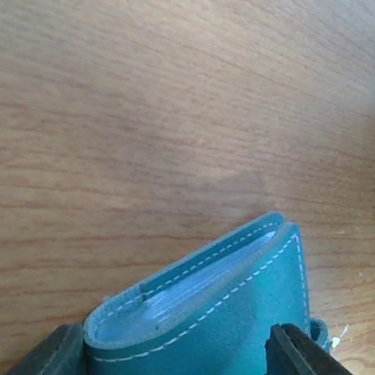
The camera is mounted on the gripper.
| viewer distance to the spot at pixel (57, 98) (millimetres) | 92 |
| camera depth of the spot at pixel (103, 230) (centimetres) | 10.1 |
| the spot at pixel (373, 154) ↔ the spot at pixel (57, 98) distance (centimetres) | 15.2 |
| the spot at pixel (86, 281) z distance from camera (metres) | 0.099 |
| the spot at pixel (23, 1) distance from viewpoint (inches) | 3.4 |
